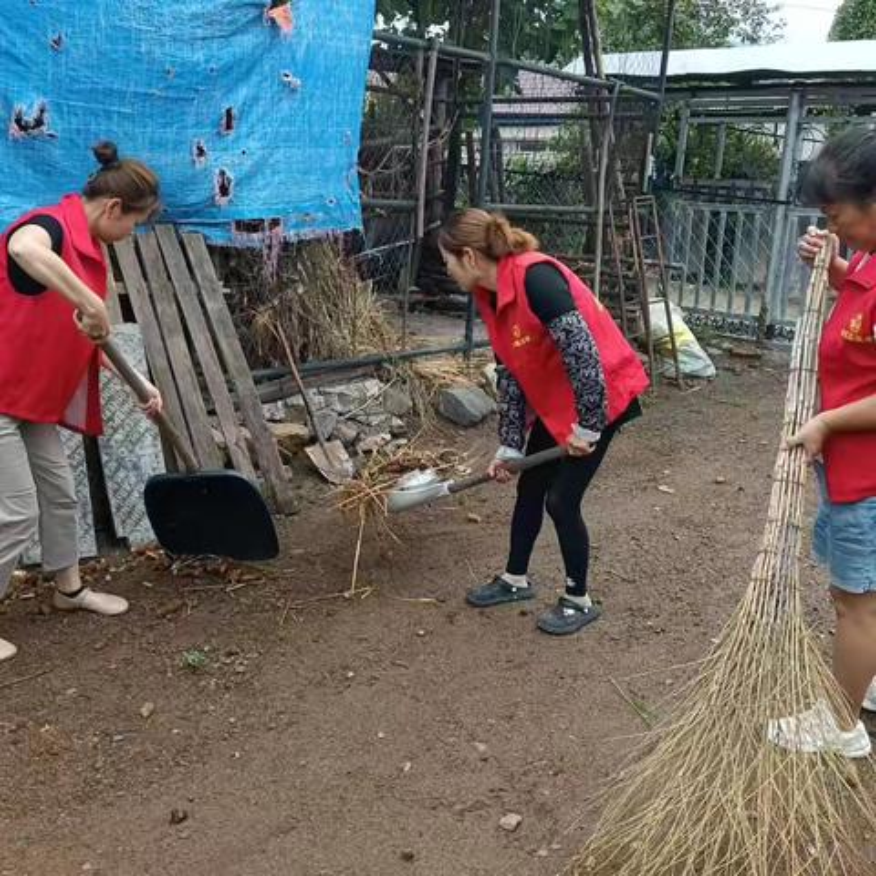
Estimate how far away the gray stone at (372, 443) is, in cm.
536.3
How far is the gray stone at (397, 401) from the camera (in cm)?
581.6
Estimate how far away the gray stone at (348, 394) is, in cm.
560.2
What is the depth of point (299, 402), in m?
5.44
